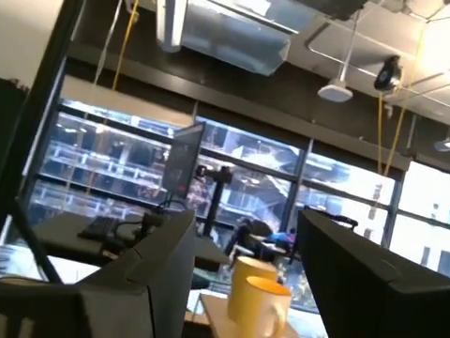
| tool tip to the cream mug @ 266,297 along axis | 30.2 centimeters |
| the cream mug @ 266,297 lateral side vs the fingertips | right |
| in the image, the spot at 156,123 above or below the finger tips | above |
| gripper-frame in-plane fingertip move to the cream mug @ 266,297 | right: 6.3 centimeters, down: 32.1 centimeters |
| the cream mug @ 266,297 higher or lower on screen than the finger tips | lower |
